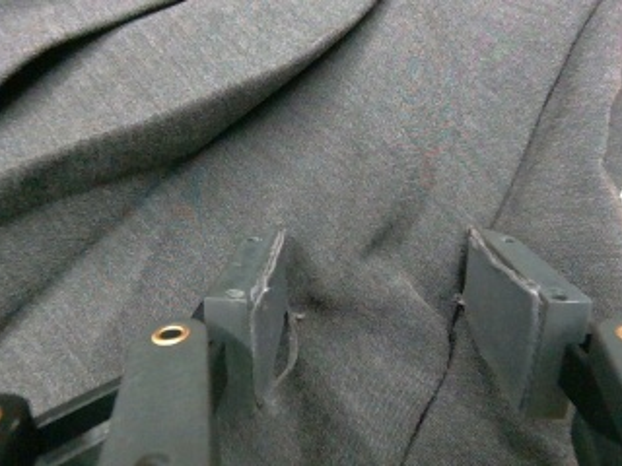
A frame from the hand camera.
### If you stretched a string from the spot at pixel column 199, row 447 straight to the spot at pixel column 549, row 189, how long would it be (mm)? No need to be exact.
About 108 millimeters

### depth check: the spot at pixel column 255, row 344 beyond the spot at pixel column 374, row 317? (yes/no)
No

### i need the depth for the spot at pixel column 199, row 447
[mm] No need to be exact.
About 48 millimeters

### The spot at pixel column 385, row 422 — depth (mm)? No need to be exact.
About 94 millimeters

### distance camera the spot at pixel column 185, row 228
[mm] No need to be exact.
About 119 millimeters

### Along the viewing direction, how far away is the spot at pixel column 549, row 189 (mm)? No need to be exact.
About 113 millimeters

